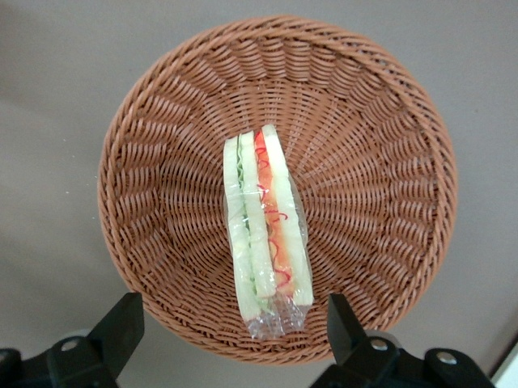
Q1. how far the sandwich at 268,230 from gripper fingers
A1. From the fingertips, the distance to the sandwich at 268,230 comes to 6.1cm.

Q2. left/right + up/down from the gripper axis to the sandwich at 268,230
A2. To center the sandwich at 268,230 on the tool axis, the gripper moves 1.7cm to the right and 2.2cm up.

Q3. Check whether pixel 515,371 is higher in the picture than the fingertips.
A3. No.

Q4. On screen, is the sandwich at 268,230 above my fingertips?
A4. Yes.

